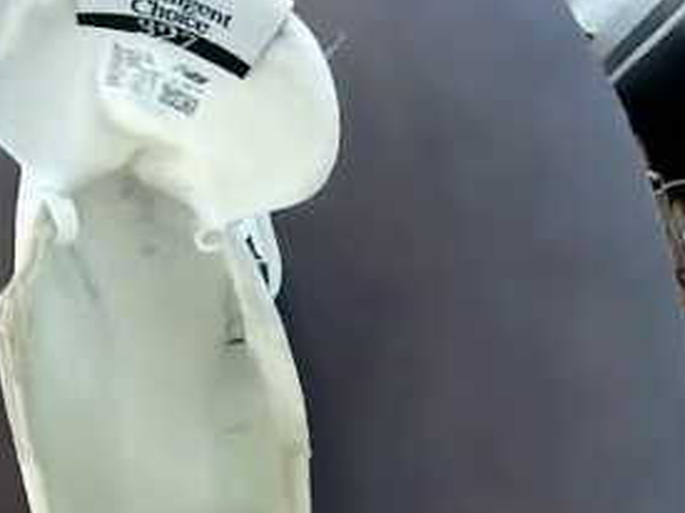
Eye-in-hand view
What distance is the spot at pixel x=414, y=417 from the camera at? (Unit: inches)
The depth is 9.7in.
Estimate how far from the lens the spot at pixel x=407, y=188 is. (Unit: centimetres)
Looks like 29.8cm.
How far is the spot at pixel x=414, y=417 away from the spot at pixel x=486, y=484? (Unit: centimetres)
They're about 5.6cm apart.
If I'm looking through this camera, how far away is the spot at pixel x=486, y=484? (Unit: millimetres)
Approximately 249mm.
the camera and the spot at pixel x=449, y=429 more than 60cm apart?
nope
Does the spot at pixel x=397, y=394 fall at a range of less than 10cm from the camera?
nope
